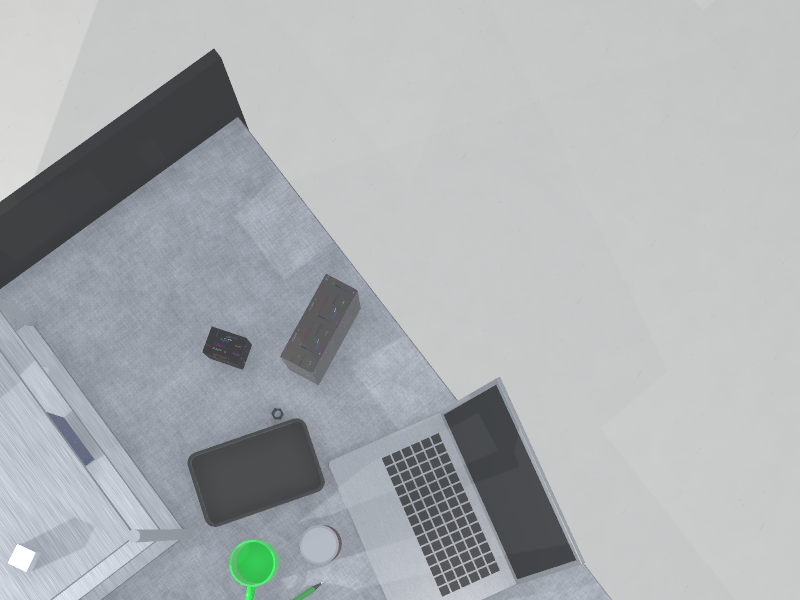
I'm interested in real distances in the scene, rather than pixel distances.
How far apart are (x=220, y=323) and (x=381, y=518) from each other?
0.457 meters

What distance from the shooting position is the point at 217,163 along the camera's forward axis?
2469mm

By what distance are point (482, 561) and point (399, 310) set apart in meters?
0.842

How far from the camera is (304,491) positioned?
2364 millimetres

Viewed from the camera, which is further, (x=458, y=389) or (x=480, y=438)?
(x=458, y=389)

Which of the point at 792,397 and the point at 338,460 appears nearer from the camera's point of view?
the point at 338,460

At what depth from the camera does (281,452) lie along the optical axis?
93.52 inches

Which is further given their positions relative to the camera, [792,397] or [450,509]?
[792,397]

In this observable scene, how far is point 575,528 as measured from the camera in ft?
9.698

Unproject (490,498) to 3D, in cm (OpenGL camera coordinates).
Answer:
(15.8, -34.6, -232.0)

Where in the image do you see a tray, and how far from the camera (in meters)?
(255, 472), 2.370 meters

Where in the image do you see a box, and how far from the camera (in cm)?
(227, 348), 232.1 cm

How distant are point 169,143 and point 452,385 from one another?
0.957 m

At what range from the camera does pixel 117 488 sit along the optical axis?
2.121 meters

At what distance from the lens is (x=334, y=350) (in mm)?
2358

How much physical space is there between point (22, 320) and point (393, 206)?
101.7cm

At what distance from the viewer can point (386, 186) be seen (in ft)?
10.133

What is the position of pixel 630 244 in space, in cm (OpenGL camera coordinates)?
(53.1, 12.8, -306.5)

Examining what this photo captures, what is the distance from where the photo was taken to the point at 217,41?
123.96 inches
